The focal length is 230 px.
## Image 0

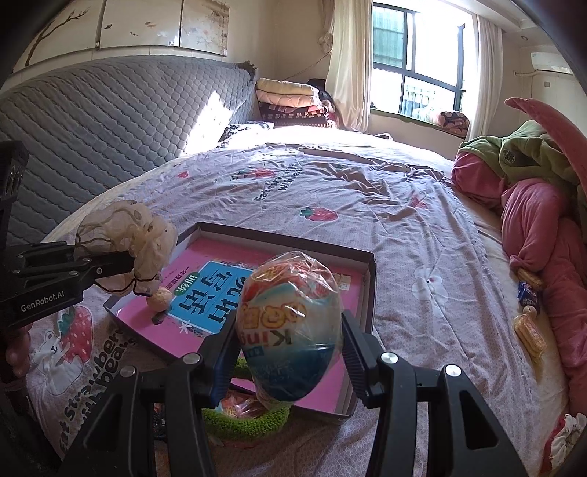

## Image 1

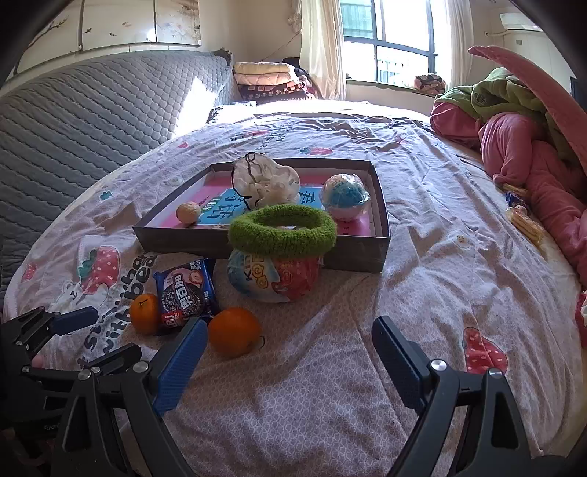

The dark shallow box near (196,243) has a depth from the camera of twenty-three centimetres.
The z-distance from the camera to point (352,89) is two hundred eight centimetres.
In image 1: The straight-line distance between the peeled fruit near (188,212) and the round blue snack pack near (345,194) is twenty centimetres.
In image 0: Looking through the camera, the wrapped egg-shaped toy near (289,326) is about nine centimetres away.
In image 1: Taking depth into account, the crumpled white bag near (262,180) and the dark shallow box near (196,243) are ten centimetres apart.
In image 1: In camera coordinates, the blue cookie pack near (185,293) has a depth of eighteen centimetres.
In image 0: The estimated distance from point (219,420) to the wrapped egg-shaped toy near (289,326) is nine centimetres.
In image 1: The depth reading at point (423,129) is sixty-five centimetres.
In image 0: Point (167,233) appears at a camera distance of fifteen centimetres.
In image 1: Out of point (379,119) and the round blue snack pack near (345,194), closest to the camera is the round blue snack pack near (345,194).
